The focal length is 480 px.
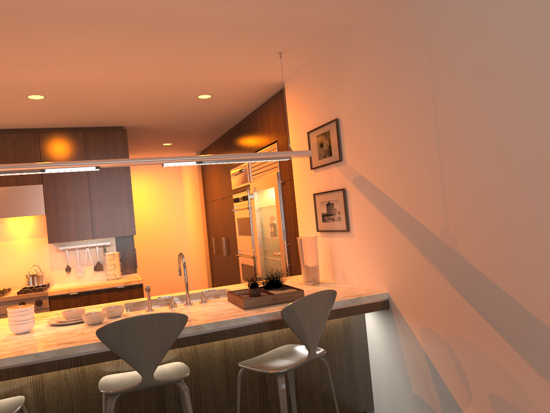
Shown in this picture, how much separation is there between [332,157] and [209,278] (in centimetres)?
487

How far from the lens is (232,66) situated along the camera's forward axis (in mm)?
3591

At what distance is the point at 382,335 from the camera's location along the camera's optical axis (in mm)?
3000

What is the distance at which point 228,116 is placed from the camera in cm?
535

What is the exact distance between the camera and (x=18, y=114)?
14.3 feet

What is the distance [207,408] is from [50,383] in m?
0.87

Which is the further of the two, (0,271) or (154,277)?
(154,277)

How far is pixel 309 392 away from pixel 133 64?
2.51 metres

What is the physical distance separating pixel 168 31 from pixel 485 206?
2015 mm

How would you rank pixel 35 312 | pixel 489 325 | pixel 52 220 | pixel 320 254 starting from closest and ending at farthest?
1. pixel 489 325
2. pixel 320 254
3. pixel 35 312
4. pixel 52 220

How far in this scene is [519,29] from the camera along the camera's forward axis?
187 cm

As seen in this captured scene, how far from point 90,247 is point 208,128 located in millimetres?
1971

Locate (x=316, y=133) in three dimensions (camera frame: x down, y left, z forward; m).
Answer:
(-0.55, -0.31, 3.60)

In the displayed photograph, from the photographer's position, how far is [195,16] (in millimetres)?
2657

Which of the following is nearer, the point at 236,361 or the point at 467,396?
the point at 467,396

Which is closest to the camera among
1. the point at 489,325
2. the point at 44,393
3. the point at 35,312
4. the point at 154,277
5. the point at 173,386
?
the point at 489,325

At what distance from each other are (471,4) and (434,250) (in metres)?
1.18

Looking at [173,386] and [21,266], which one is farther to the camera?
[21,266]

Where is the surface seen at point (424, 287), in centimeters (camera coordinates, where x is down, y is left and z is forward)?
(44, -81, 256)

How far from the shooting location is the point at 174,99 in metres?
4.37

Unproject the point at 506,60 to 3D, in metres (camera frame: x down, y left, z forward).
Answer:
(-0.60, -0.94, 1.95)

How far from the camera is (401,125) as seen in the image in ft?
8.64

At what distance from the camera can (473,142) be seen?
2.15 meters
